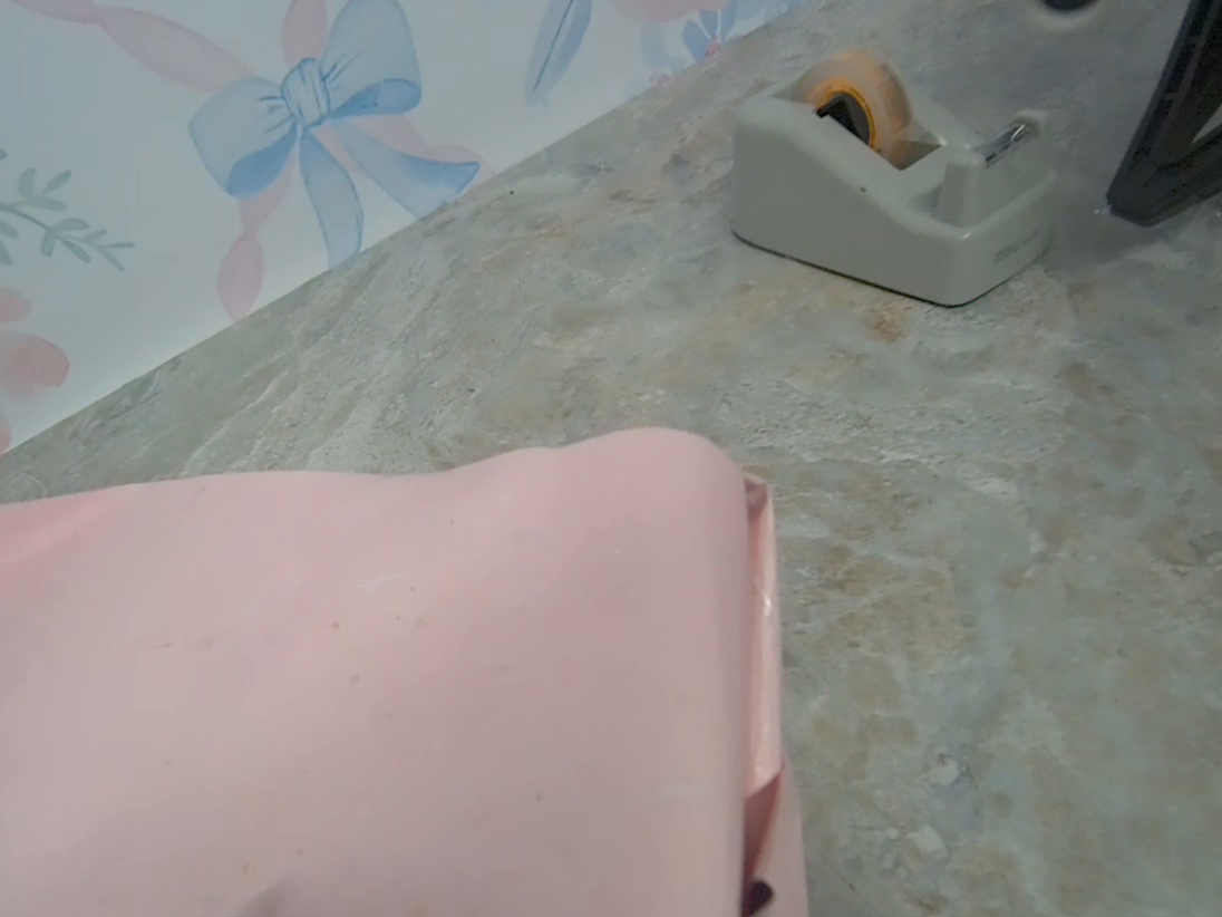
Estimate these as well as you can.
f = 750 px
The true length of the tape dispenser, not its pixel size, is 5 in.
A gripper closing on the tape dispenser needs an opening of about 3 in.
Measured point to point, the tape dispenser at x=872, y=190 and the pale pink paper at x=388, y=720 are 10 in apart.
